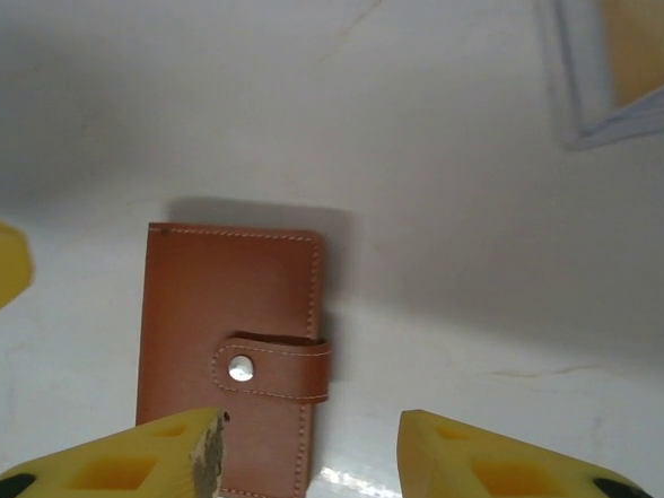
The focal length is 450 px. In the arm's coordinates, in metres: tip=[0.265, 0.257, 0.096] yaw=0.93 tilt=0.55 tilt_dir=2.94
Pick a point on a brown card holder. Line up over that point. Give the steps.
Brown card holder: pixel (233, 294)
Spot straight below the gripper: (364, 363)
Offset right in the picture ≈ -0.046 m
Offset up in the picture ≈ 0.027 m
Picture right, in the arm's axes = (cos(yaw), sin(yaw)) = (cos(0.93), sin(0.93)) = (0.598, 0.802)
Picture up, in the arm's axes = (-sin(yaw), cos(yaw)) = (-0.802, 0.598)
Move = offset right * picture right + offset up * picture up = -0.046 * (0.598, 0.802) + 0.027 * (-0.802, 0.598) = (-0.049, -0.021) m
New position = tip + move = (0.265, 0.257) + (-0.049, -0.021) = (0.216, 0.236) m
Length of the move = sqrt((-0.049)^2 + (-0.021)^2) = 0.053 m
Lined up to begin with (within 0.02 m)? 0.053 >= 0.02, so no
